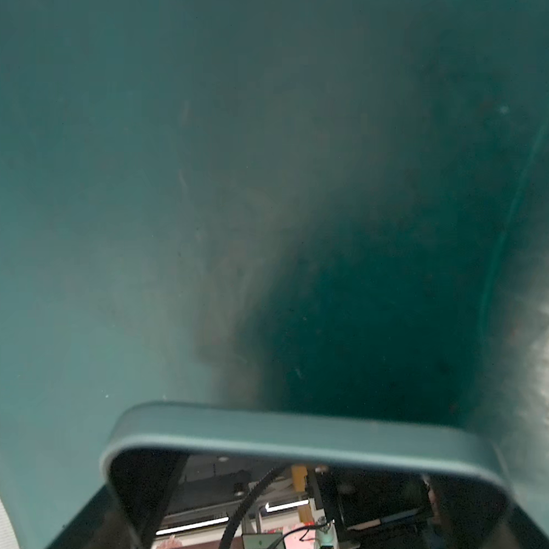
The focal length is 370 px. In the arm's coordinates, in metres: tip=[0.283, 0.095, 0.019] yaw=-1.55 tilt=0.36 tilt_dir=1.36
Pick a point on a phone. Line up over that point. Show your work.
Phone: at (308, 510)
Going straight down, the gripper lands at: (306, 425)
Error right in the image ≈ 0.006 m
Error up in the image ≈ -0.007 m
Image right, in the arm's axes = (cos(yaw), sin(yaw)) = (cos(-1.55), sin(-1.55)) = (0.021, -1.000)
Image up, in the arm's axes = (-sin(yaw), cos(yaw)) = (1.000, 0.021)
Move = error right × image right + error up × image up = 0.006 × (0.021, -1.000) + (-0.007) × (1.000, 0.021) = (-0.007, -0.006) m
Goal = tip + move = (0.283, 0.095) + (-0.007, -0.006) = (0.276, 0.089) m
Distance to move = √((-0.007)² + (-0.006)²) = 0.009 m
Lined up already (within 0.02 m)? 0.009 < 0.02, so yes
